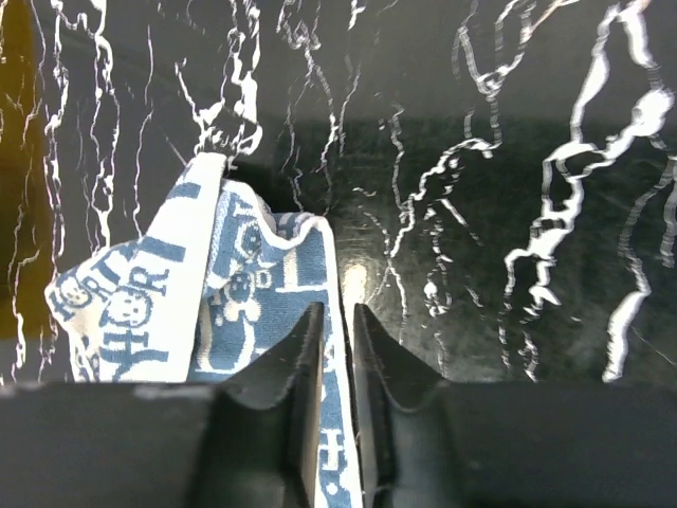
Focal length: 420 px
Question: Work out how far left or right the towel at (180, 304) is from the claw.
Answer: 9.7cm to the left.

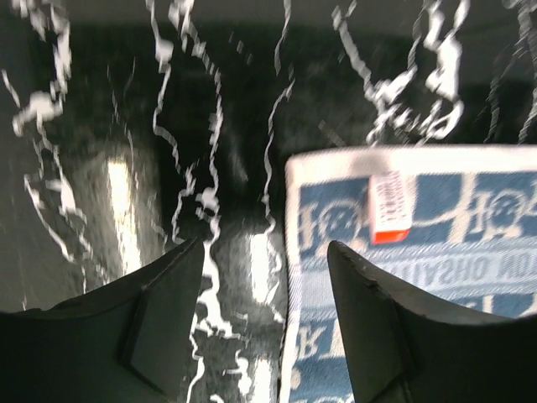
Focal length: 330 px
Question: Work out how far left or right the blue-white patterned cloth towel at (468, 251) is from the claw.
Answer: 12.9cm to the right.

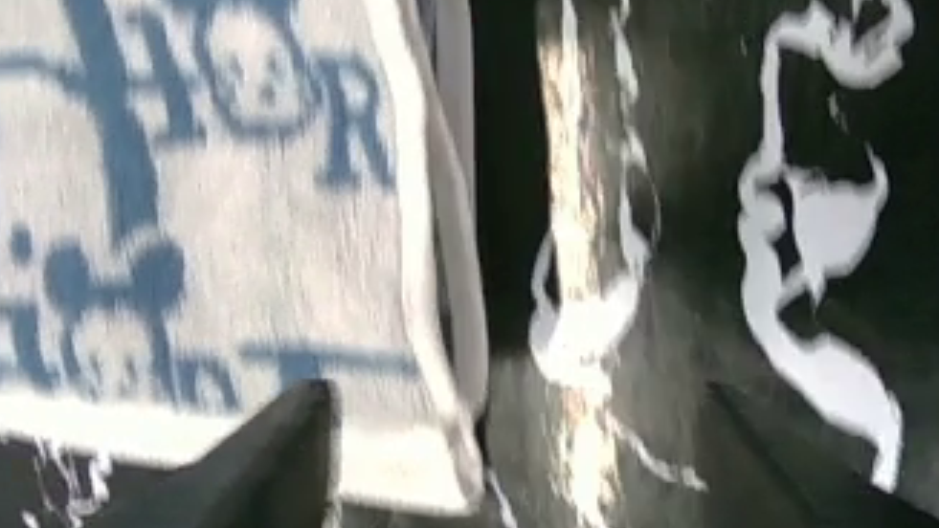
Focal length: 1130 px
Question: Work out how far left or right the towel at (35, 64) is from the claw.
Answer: 9.8cm to the left.

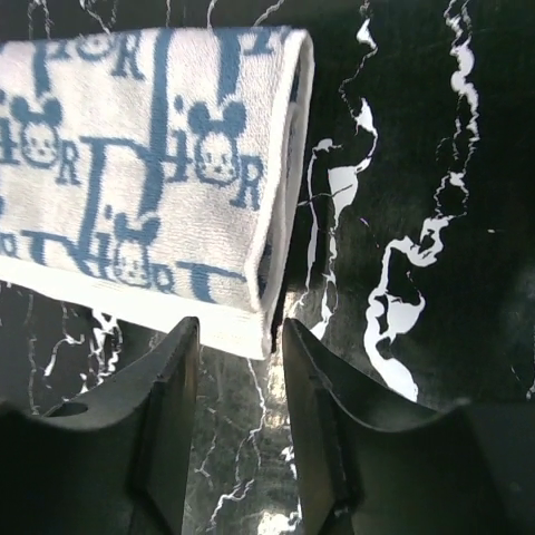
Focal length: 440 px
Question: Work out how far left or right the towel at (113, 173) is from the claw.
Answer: 6.4cm to the left.

